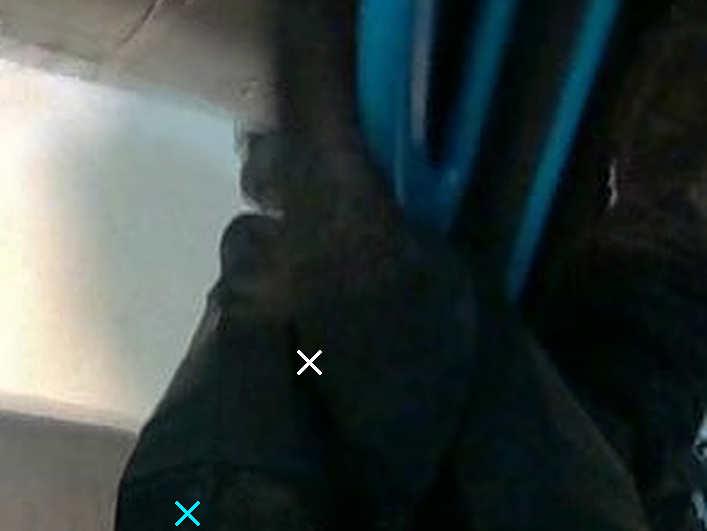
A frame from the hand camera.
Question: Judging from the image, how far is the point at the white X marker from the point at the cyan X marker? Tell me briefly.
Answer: 1.4 centimetres

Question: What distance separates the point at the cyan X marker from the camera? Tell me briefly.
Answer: Depth: 6.4 centimetres.

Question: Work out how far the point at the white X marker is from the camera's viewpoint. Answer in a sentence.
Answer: It's 7.1 centimetres away.

